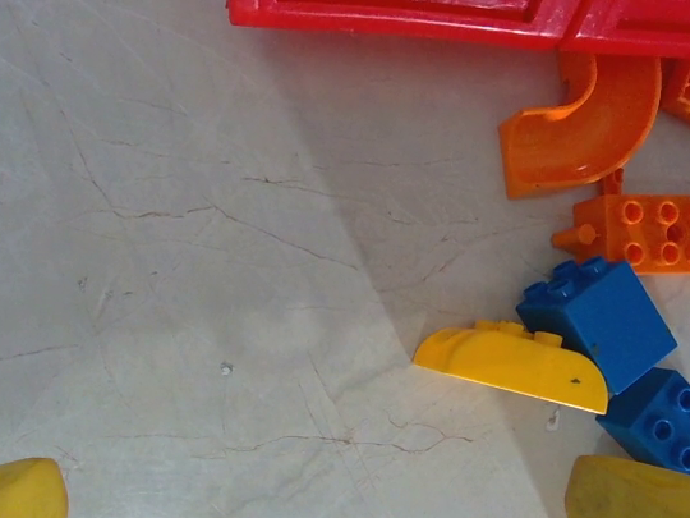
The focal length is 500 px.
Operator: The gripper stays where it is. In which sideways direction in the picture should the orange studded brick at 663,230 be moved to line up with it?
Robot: left
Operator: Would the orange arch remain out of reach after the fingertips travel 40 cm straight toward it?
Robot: no
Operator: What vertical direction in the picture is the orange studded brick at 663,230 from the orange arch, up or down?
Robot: down
